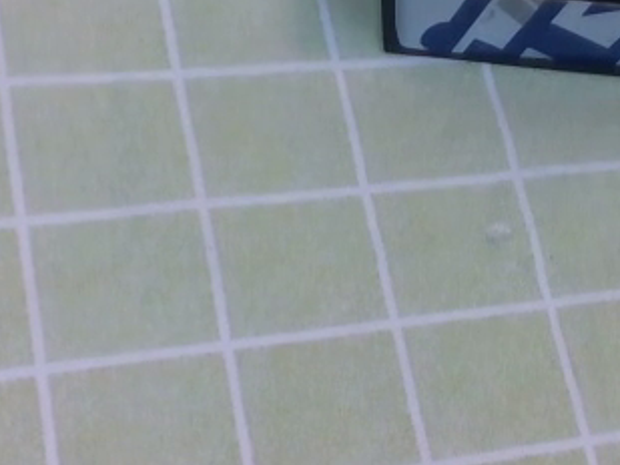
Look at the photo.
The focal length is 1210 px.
Q1. Find the distance between the point at (366, 353) and the camera.
A1. Close to 12.7 in.

Q2. how far away is the point at (99, 435) from the camera in this shot
A2. 11.7 in or so.

Q3. Which one's further back, the point at (610, 57) or the point at (340, 455)?
A3. The point at (610, 57), it's more distant.

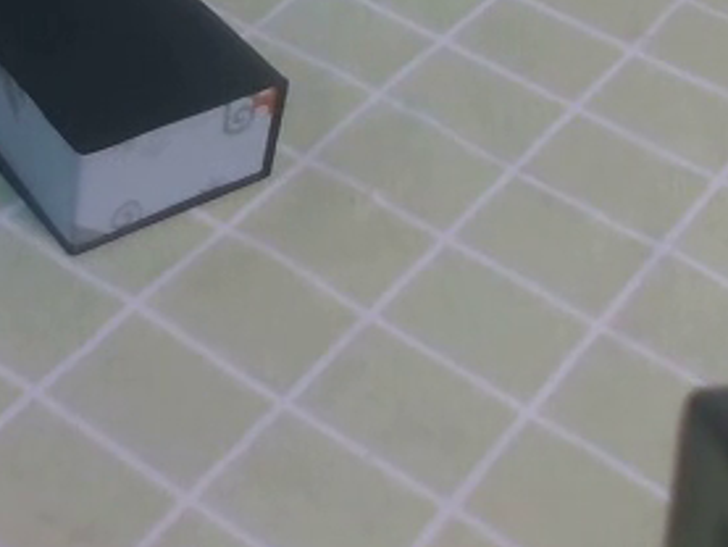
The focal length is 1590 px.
Q4. Find the distance between the point at (671, 156) and the camera.
A4. Close to 20.0 in.

Q5. how far away is the point at (658, 482) from the camera in this shot
A5. 16.1 in or so.

Q6. Which one's further back, the point at (532, 11) or the point at (461, 374)?
A6. The point at (532, 11), it's more distant.

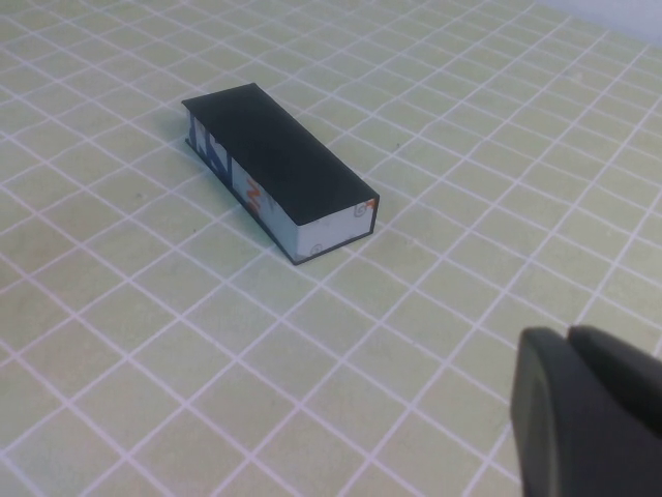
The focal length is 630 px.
Q7. Find the distance between the point at (387, 400) and the camera.
A7. Close to 14.2 in.

Q8. how far away is the point at (580, 156) from the camera in this shot
A8. 21.9 in or so.

Q9. Which one's further back, the point at (364, 195) or the point at (30, 414)?
A9. The point at (364, 195), it's more distant.

